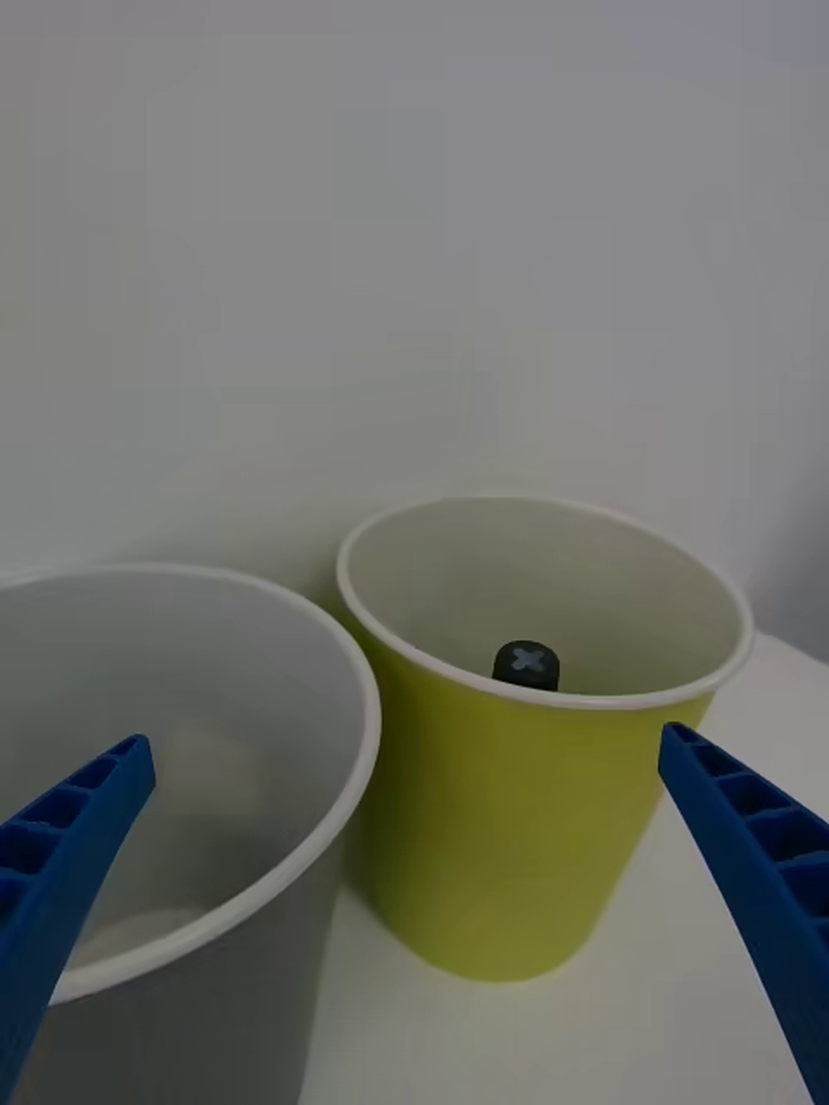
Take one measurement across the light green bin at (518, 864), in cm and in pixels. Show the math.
Actual size ≈ 28.7 cm
Opposite edges: (373, 907), (594, 509)
Size in the image = √((594 - 373)² + (907 - 509)²) = 455 px
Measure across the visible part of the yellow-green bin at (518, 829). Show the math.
Actual size ≈ 28.6 cm
Opposite edges: (373, 907), (593, 510)
Size in the image = √((593 - 373)² + (907 - 510)²) = 454 px
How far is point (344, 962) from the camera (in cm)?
39.4
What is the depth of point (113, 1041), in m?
0.18
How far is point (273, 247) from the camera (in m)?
0.31
